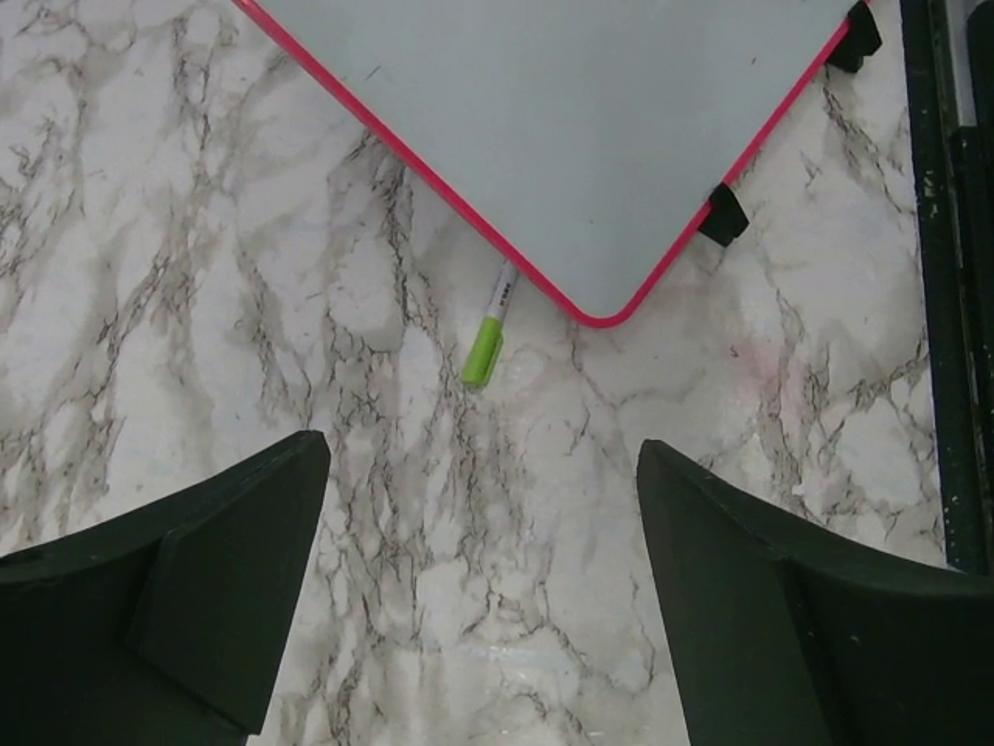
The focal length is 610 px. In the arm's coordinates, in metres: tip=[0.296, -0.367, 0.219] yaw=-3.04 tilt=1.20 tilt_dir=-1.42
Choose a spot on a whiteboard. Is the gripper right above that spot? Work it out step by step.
Whiteboard: pixel (581, 125)
Going straight down, the gripper lands at: (534, 528)
Gap right in the picture ≈ 0.035 m
Gap up in the picture ≈ 0.198 m
Picture right, in the arm's axes = (cos(yaw), sin(yaw)) = (cos(-3.04), sin(-3.04)) = (-0.995, -0.101)
Picture up, in the arm's axes = (-sin(yaw), cos(yaw)) = (0.101, -0.995)
Move = gap right * picture right + gap up * picture up = 0.035 * (-0.995, -0.101) + 0.198 * (0.101, -0.995) = (-0.015, -0.201) m
New position = tip + move = (0.296, -0.367) + (-0.015, -0.201) = (0.281, -0.568) m
Length of the move = sqrt((-0.015)^2 + (-0.201)^2) = 0.202 m
Lined up (within 0.02 m)? 0.202 >= 0.02, so no
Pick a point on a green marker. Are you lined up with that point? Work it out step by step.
Green marker: pixel (482, 361)
Going straight down, the gripper lands at: (534, 528)
Gap right in the picture ≈ -0.028 m
Gap up in the picture ≈ 0.094 m
Picture right, in the arm's axes = (cos(yaw), sin(yaw)) = (cos(-3.04), sin(-3.04)) = (-0.995, -0.101)
Picture up, in the arm's axes = (-sin(yaw), cos(yaw)) = (0.101, -0.995)
Move = gap right * picture right + gap up * picture up = -0.028 * (-0.995, -0.101) + 0.094 * (0.101, -0.995) = (0.037, -0.091) m
New position = tip + move = (0.296, -0.367) + (0.037, -0.091) = (0.333, -0.458) m
Length of the move = sqrt(0.037^2 + (-0.091)^2) = 0.098 m
Lined up (within 0.02 m)? 0.098 >= 0.02, so no
